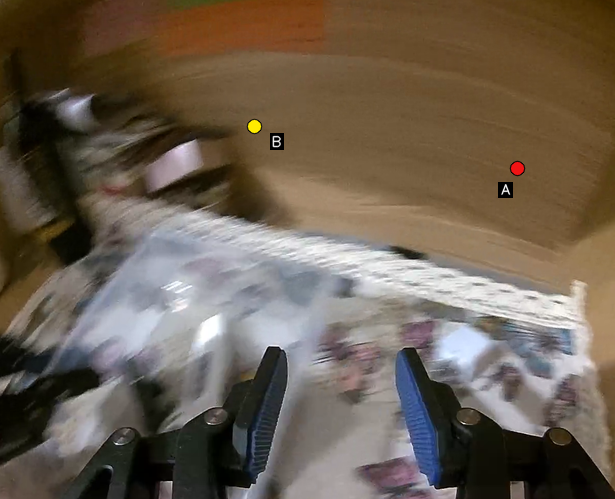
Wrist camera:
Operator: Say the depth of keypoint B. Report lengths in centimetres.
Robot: Seen from the camera, keypoint B lies at a depth of 35.2 centimeters.
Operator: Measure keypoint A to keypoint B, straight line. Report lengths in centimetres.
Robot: Going straight from keypoint A to keypoint B covers 29.5 centimeters.
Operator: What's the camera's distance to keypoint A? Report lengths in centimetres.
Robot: The camera depth at keypoint A is 27.0 centimeters.
